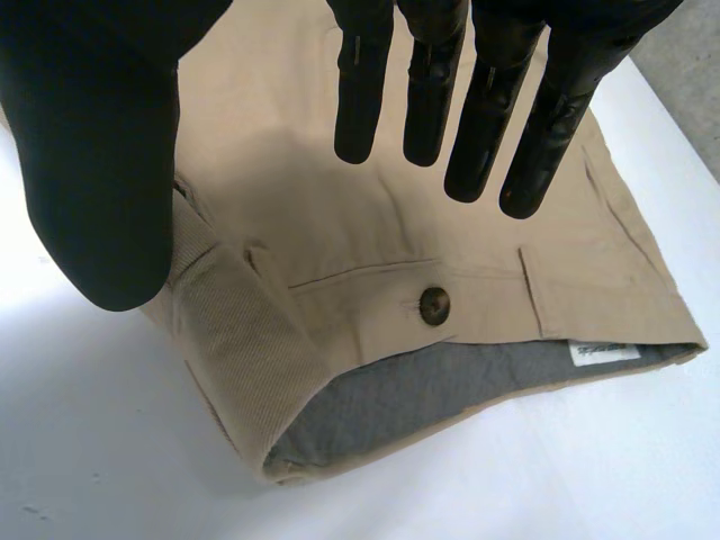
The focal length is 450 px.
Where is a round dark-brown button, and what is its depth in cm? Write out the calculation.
Location: (437, 305)
Endpoints: (434, 287), (434, 326)
Size in pixels = 326 − 287 = 39 px
Real size ≈ 2.1 cm
Distance from the camera = focal length × real size / size in pixels = 450 × 2.1 / 39 = 24.2 cm
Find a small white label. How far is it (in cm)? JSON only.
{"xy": [605, 352], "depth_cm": 28.2}
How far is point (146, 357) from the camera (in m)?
0.158
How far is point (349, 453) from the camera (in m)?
0.177
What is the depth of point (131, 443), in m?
0.145
